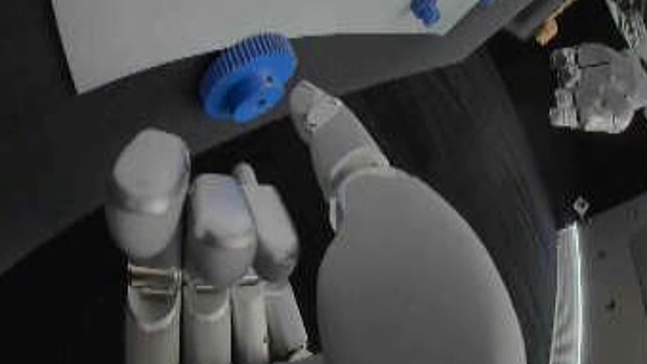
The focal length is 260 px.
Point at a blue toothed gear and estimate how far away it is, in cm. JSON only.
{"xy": [250, 77], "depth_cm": 13.2}
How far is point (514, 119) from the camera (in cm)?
171.3
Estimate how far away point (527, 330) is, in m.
1.049
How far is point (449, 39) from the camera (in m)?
0.343
